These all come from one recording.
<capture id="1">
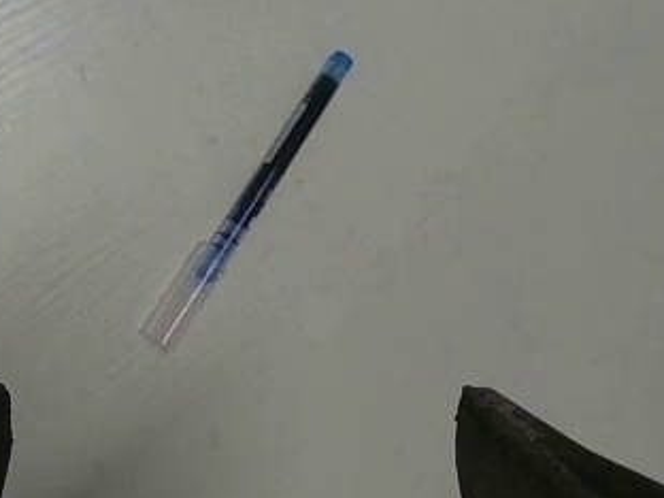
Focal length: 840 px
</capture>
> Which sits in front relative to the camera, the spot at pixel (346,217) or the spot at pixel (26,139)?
The spot at pixel (26,139).
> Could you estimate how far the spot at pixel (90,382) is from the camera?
30.7 centimetres.
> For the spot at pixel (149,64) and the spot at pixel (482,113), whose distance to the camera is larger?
The spot at pixel (482,113).
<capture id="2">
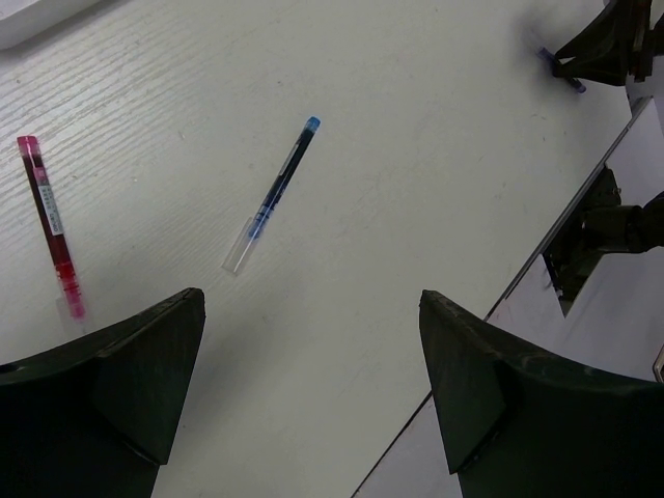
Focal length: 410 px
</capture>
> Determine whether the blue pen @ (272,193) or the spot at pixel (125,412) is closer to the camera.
The spot at pixel (125,412).
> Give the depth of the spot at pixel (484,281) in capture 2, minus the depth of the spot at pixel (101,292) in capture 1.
16.7 centimetres.
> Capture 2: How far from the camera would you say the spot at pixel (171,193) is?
28.4 centimetres.
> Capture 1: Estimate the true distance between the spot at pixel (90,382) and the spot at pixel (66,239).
5.4 centimetres.
